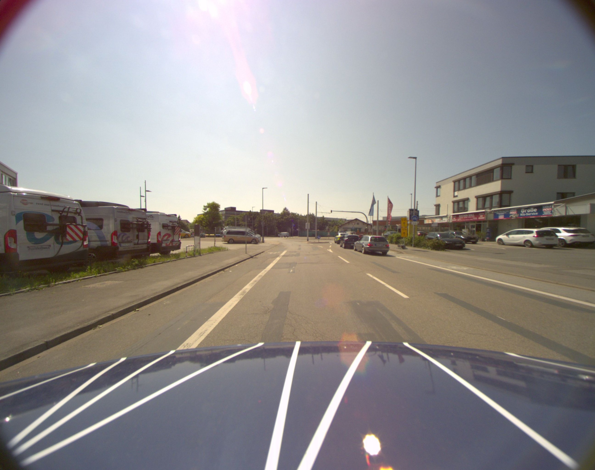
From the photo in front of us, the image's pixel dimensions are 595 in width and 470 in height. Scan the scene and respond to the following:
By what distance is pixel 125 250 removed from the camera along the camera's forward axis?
8784 mm

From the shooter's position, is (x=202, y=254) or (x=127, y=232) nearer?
(x=127, y=232)

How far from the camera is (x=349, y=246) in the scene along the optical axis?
798 inches

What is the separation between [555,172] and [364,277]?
120 ft

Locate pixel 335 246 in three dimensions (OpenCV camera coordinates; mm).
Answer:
(4364, 1123, 24917)

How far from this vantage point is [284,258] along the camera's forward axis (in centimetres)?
1494

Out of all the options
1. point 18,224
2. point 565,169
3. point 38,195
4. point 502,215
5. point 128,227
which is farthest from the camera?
point 565,169

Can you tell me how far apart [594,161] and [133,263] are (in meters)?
47.9

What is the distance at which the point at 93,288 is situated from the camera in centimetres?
600

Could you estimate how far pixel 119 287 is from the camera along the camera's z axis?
625cm

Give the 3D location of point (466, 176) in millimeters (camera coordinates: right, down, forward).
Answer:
(26269, -9549, 32655)

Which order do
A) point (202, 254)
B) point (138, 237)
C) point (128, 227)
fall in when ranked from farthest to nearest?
point (202, 254)
point (128, 227)
point (138, 237)

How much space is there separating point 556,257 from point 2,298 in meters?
24.8

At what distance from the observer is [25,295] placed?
198 inches

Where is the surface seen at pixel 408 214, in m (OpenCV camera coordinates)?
(13.11, -2.68, 24.84)

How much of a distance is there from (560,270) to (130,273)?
58.6 feet

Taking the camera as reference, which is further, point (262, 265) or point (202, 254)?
point (202, 254)

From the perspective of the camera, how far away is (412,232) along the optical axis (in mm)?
24720

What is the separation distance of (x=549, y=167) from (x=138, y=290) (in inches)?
1682

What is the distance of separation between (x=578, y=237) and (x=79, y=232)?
32293mm

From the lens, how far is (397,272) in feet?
28.8

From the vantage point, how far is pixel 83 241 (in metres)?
7.21

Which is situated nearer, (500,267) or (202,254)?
(500,267)
